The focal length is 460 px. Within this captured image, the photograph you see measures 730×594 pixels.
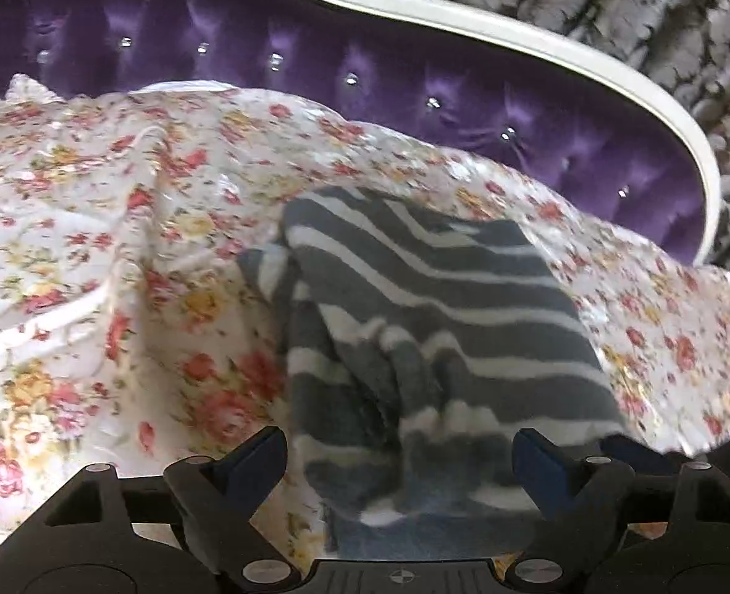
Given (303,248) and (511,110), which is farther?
(511,110)

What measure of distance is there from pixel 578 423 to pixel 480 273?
111 millimetres

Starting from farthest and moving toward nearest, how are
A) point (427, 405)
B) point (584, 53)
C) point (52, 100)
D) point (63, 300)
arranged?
point (584, 53) > point (52, 100) > point (63, 300) > point (427, 405)

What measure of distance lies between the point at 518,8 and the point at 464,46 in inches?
4.09

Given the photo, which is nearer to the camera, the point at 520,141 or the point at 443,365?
the point at 443,365

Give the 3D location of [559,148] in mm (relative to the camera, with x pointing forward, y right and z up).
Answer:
(511, 235, 187)

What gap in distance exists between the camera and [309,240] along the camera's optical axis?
0.761 feet

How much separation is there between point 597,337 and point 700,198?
410 millimetres

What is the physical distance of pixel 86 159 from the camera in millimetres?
313

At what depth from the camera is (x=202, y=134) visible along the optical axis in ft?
1.230

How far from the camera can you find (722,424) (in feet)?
1.016

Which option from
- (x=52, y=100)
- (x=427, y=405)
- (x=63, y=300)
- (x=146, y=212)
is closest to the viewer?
(x=427, y=405)

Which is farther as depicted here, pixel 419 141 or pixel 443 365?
pixel 419 141

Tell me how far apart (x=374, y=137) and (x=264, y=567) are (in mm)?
480

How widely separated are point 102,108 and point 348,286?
364mm

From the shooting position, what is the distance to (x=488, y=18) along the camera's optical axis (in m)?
0.464

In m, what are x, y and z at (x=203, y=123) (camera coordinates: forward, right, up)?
(0.393, -0.153, 0.164)

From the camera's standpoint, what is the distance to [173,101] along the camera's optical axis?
0.422 metres

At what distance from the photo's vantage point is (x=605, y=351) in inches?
12.99

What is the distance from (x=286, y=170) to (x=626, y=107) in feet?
1.435

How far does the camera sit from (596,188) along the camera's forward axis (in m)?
0.537

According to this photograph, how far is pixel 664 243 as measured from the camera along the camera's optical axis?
1.887 feet

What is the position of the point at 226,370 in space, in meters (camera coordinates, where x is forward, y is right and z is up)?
(0.211, -0.066, -0.034)
